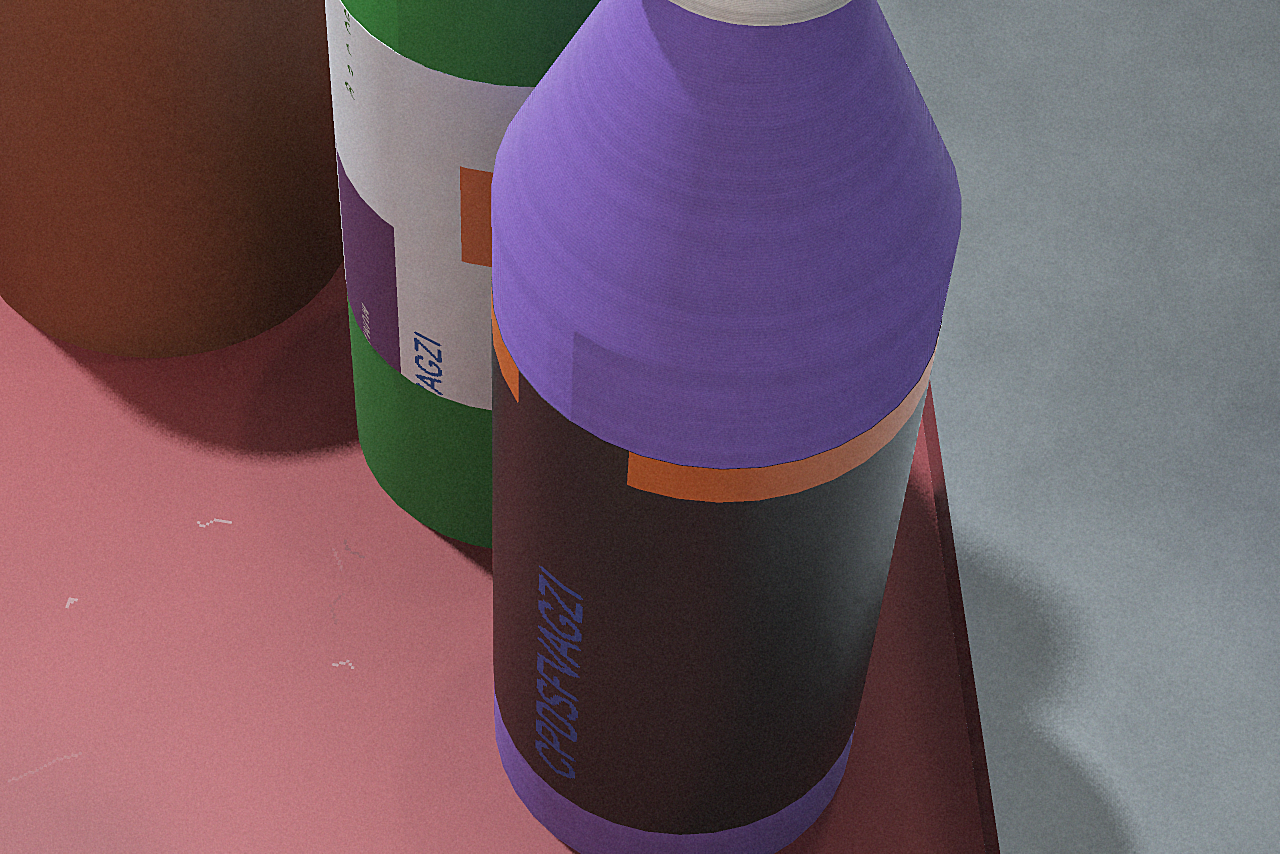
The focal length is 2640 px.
sensor-to-surface at [451, 362] distance: 42 cm
nearer of the surface at [1253, 309] and the surface at [751, 658]: The surface at [751, 658]
camera range to the surface at [735, 769]: 39 cm
the surface at [864, 710] depth (from camera): 44 cm
camera-to-surface at [846, 326] distance: 32 cm
